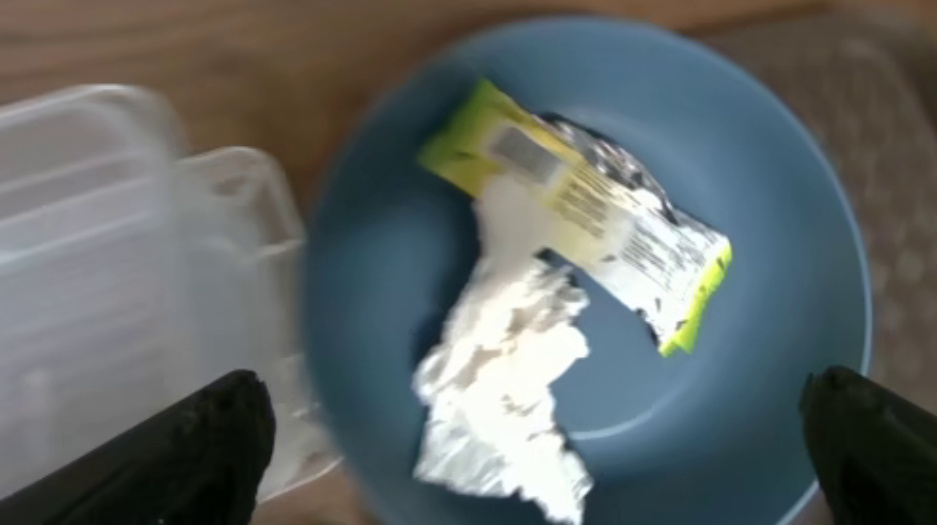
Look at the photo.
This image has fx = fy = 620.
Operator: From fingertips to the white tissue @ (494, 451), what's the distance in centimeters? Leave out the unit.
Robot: 13.9
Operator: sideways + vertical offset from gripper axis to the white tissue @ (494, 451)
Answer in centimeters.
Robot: 1.4 left and 11.0 down
